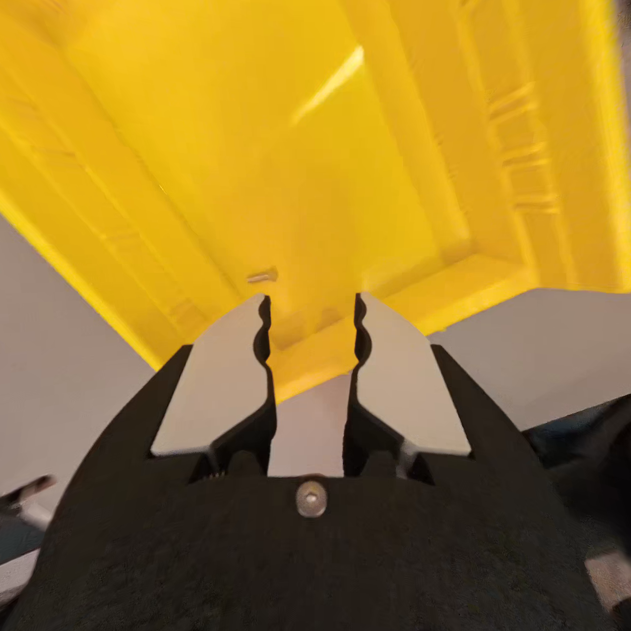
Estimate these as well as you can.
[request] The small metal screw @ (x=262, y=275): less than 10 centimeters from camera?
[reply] No.
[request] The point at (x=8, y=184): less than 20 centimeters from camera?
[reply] Yes.
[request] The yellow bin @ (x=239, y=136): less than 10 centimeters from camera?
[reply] No.
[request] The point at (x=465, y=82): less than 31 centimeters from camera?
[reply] Yes.
